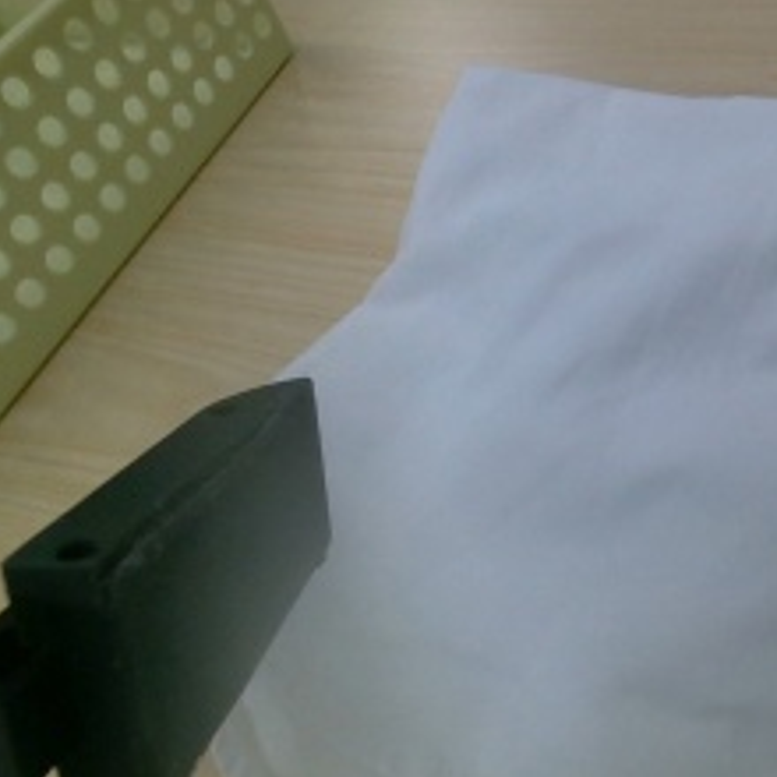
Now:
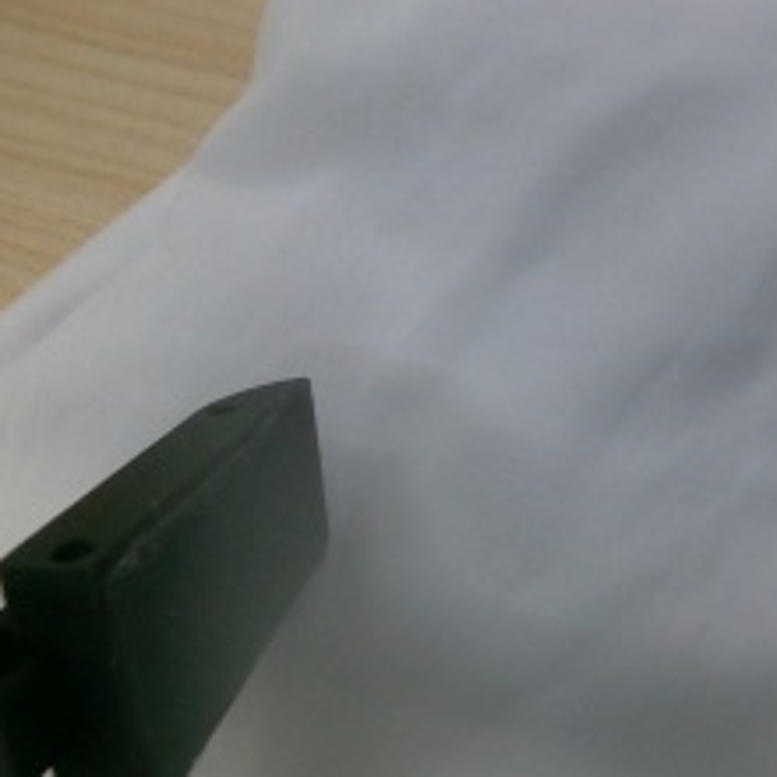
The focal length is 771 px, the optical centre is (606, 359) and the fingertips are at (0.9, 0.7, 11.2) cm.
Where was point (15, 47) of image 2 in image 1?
[273, 255]
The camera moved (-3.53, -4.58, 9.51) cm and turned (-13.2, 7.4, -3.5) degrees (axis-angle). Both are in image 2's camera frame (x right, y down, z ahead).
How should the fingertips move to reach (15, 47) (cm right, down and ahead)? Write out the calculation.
Match in image 1: (273, 255)
Lens distortion: small
Without the rotation = (273, 255) rotated by (13.2, -7.4, 3.5) degrees = (133, 23)
Disparity in x = 133 − 15 = 118 px
Pixels from centre = 133 − 606 = -473 px
Depth = (focal length × move right − pixels from centre × move ahead) ÷ disparity = (771 × (-3.53) − (-473) × 9.51) ÷ 118 = (-2721.63 − (-4498.23)) ÷ 118 = 1776.6 ÷ 118 = 15.1 cm
Right of the camera ≈ -11.7 cm
Down from the camera ≈ -6.2 cm
Offset = (right, down, depth) − fingertips = (-11.7, -6.2, 15.1) − (0.9, 0.7, 11.2) = (-12.6, -6.9, 3.9) cm
Is that point where the fingertips would close? no
